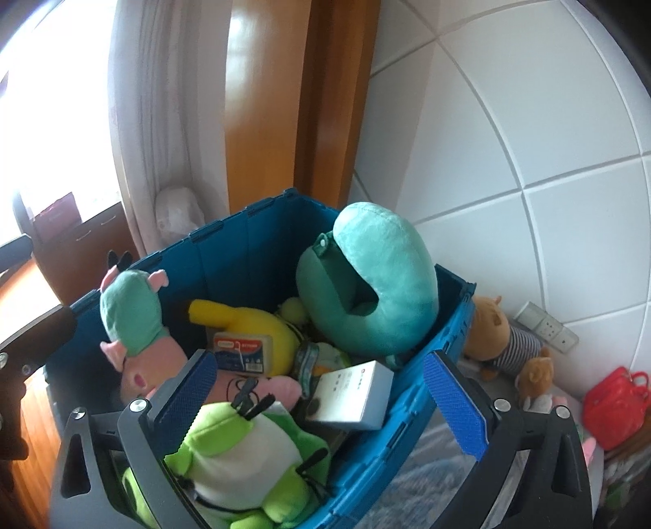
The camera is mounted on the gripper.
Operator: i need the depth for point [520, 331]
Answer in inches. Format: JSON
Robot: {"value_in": 20}
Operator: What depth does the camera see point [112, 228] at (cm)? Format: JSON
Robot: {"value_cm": 96}
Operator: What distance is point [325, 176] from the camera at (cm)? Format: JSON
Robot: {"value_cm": 62}
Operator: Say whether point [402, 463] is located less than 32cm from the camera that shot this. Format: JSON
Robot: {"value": true}
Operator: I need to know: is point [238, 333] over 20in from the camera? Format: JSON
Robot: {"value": false}
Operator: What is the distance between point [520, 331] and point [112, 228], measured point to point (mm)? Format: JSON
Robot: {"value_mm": 1742}
